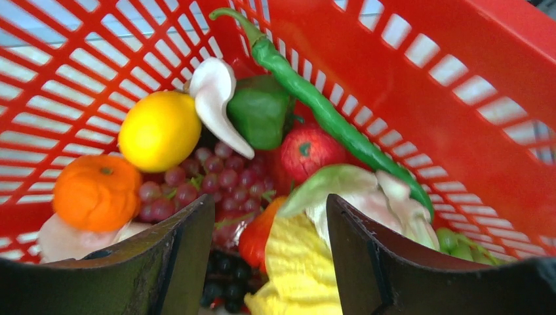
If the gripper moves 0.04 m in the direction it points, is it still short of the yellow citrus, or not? yes
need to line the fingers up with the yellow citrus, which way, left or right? left
